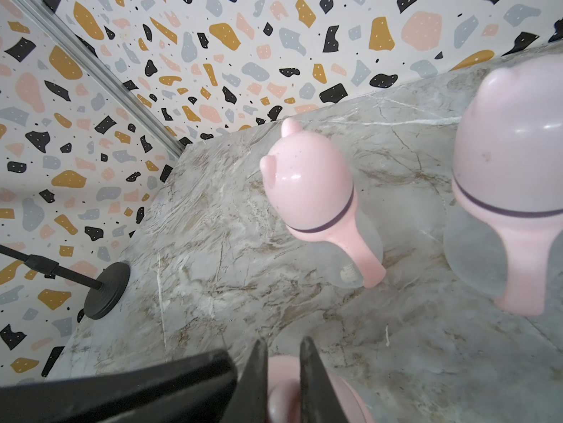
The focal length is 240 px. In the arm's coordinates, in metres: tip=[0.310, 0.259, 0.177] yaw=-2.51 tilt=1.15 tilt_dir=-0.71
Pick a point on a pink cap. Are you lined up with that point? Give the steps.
Pink cap: at (283, 395)
Where the gripper would land if lowered vertically: (374, 383)
Offset right in the picture: about 0.004 m
Offset up in the picture: about -0.013 m
Picture right, in the arm's axes = (cos(yaw), sin(yaw)) = (cos(-2.51), sin(-2.51)) = (-0.807, -0.590)
Picture up, in the arm's axes = (-sin(yaw), cos(yaw)) = (0.590, -0.807)
Move = offset right * picture right + offset up * picture up = 0.004 * (-0.807, -0.590) + (-0.013) * (0.590, -0.807) = (-0.011, 0.008) m
Goal = tip + move = (0.310, 0.259) + (-0.011, 0.008) = (0.299, 0.267) m
Length of the move = sqrt((-0.011)^2 + 0.008^2) = 0.014 m
Lined up (within 0.02 m)? 0.014 < 0.02, so yes
